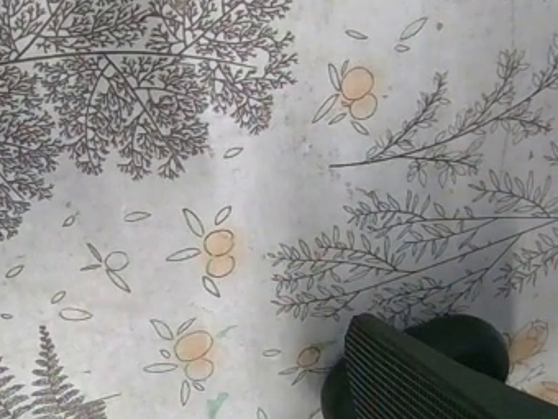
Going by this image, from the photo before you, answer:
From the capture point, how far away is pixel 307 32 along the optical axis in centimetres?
19.9

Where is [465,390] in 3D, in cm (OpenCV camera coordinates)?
(2.6, 2.6, 10.5)

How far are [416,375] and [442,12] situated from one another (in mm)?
131

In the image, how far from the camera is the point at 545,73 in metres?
0.237

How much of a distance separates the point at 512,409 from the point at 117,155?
0.413 feet

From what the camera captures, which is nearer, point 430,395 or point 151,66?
point 430,395

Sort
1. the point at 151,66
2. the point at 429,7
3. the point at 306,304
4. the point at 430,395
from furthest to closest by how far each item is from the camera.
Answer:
the point at 306,304 → the point at 429,7 → the point at 151,66 → the point at 430,395

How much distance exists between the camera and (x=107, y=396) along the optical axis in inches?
8.65

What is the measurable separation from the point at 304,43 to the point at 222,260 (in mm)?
68

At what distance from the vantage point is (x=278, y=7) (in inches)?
7.59

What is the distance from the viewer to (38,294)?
19.6 centimetres

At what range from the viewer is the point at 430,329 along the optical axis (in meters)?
0.256

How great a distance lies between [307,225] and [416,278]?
0.161ft

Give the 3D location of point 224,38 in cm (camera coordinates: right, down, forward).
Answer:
(-1.5, -4.5, 19.0)

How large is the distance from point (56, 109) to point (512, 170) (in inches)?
5.93

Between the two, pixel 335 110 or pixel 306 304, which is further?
pixel 306 304

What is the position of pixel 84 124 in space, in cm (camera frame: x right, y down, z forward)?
(-5.2, -2.3, 18.3)

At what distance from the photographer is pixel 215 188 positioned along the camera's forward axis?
20.6cm

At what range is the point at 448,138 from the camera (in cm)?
23.2

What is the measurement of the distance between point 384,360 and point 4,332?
120mm

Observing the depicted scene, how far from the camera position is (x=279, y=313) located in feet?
0.766

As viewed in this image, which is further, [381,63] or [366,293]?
[366,293]

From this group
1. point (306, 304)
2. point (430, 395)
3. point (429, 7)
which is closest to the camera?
point (430, 395)
